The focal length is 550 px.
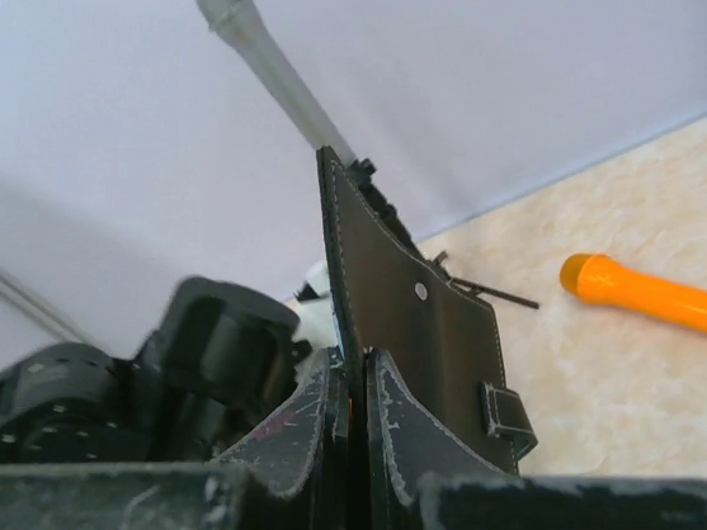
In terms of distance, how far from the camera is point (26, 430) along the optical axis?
0.260m

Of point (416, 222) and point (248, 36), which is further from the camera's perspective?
point (416, 222)

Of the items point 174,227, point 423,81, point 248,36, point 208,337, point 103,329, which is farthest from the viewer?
point 103,329

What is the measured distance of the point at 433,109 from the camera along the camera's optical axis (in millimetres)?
699

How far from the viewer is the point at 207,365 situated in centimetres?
29.8

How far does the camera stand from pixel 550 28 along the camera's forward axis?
0.621 metres

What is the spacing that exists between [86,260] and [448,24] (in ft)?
2.252

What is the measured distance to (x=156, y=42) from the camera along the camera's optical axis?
68.6cm

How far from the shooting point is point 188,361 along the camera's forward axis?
29.7 centimetres

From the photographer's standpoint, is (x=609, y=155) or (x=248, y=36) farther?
(x=609, y=155)

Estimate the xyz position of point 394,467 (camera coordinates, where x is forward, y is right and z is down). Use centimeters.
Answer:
(7.2, 0.5, 2.7)

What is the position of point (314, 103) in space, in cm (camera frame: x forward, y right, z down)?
(55.3, -3.9, -16.1)

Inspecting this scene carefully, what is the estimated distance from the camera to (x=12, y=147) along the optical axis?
0.809m

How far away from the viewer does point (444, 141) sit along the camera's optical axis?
0.724 meters

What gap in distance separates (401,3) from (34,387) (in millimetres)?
542

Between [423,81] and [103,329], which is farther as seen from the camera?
[103,329]

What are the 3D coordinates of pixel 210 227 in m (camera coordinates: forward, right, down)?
(0.857, -0.220, -0.057)

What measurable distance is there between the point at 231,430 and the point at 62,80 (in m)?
0.626

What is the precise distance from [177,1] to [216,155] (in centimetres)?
19.8

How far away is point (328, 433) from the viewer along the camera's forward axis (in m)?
0.090

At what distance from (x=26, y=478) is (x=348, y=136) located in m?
0.728

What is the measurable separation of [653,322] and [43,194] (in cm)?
84.8

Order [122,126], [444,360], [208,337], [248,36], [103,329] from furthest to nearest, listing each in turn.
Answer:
[103,329] → [122,126] → [248,36] → [208,337] → [444,360]
